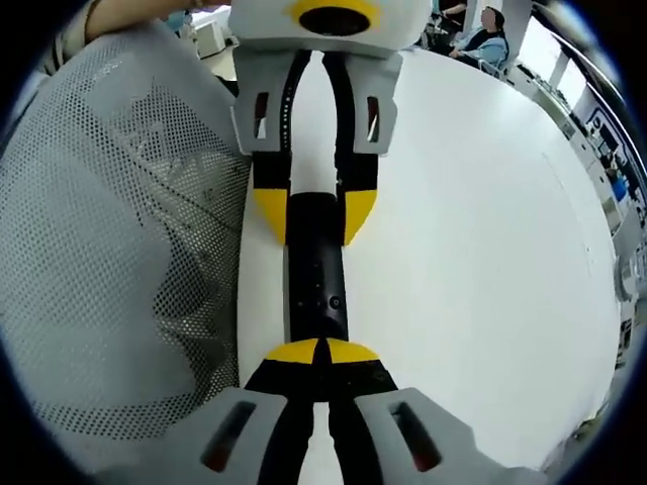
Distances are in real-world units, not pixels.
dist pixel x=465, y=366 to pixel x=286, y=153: 8.1 inches
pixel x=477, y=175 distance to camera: 7.6 inches
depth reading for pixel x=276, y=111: 3.7 inches
